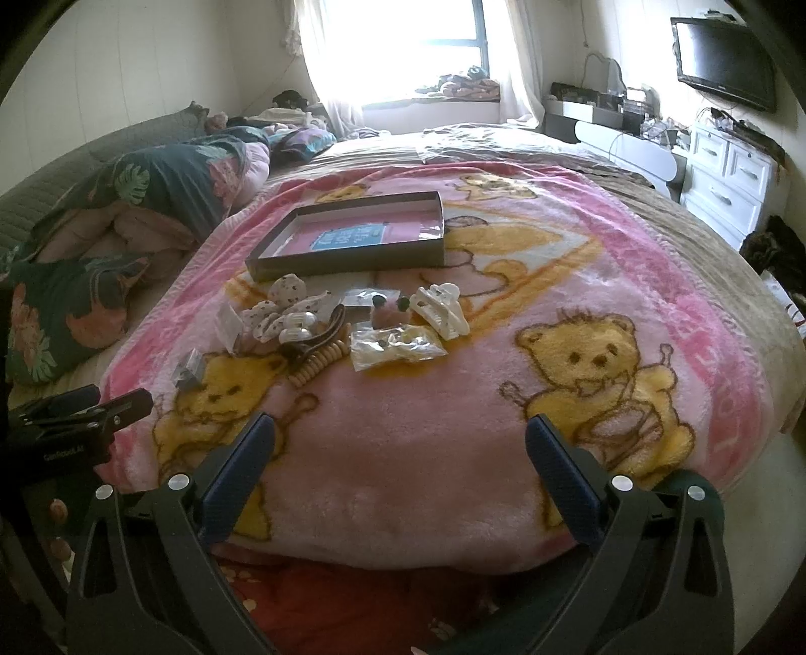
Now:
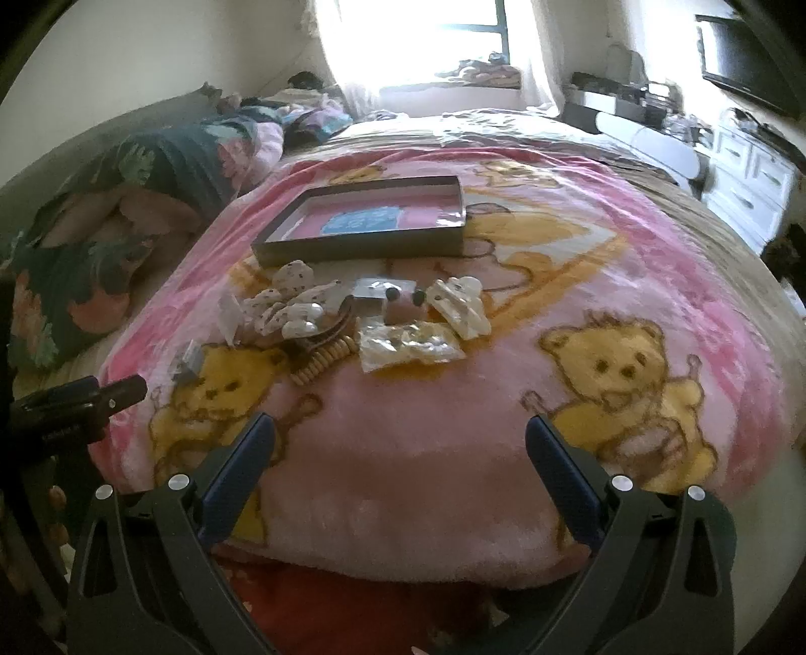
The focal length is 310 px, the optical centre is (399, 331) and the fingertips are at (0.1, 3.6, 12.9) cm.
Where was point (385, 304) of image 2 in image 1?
[373, 311]
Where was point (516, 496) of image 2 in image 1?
[501, 477]
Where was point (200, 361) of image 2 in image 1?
[203, 368]
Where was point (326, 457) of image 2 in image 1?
[324, 449]
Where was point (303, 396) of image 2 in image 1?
[300, 395]
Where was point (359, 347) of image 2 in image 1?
[351, 349]
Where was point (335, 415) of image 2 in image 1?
[331, 411]
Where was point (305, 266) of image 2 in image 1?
[298, 279]
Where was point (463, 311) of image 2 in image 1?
[444, 314]
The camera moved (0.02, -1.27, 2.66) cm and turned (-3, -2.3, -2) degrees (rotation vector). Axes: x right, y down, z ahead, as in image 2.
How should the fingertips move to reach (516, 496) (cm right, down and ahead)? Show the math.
Same point in image 1: (501, 477)
Lens distortion: too large to triangulate
Estimated depth ≈ 17.8 cm
Right of the camera ≈ 7.9 cm
Down from the camera ≈ 11.2 cm
From the fingertips = (right, down, depth) − fingertips = (7.9, 11.2, 17.8) − (0.1, 3.6, 12.9) = (7.8, 7.6, 4.9) cm
If I closed now, would that point be between the fingertips? no
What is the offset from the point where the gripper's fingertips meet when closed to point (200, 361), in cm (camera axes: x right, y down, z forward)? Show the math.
Same point in image 1: (203, 368)
Lens distortion: too large to triangulate
Estimated depth ≈ 27.9 cm
Right of the camera ≈ -21.2 cm
Down from the camera ≈ 3.2 cm
From the fingertips = (right, down, depth) − fingertips = (-21.2, 3.2, 27.9) − (0.1, 3.6, 12.9) = (-21.3, -0.4, 15.0) cm
If I closed now, would that point be between the fingertips? no
